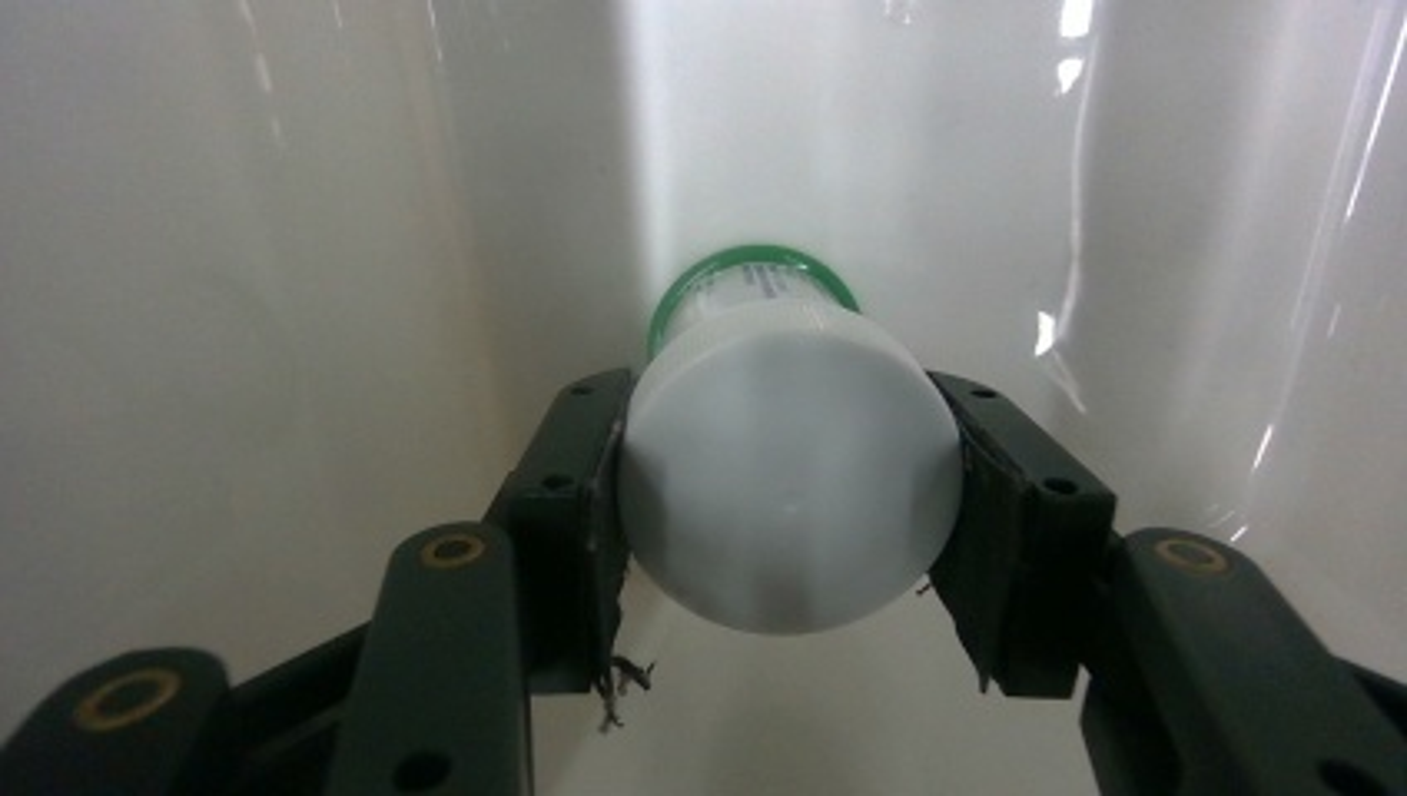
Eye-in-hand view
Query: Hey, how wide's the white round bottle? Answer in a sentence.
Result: To fit around the white round bottle, the fingers should spread 3.9 cm.
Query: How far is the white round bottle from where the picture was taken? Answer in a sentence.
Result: Measured from the camera, the white round bottle is 8.2 cm away.
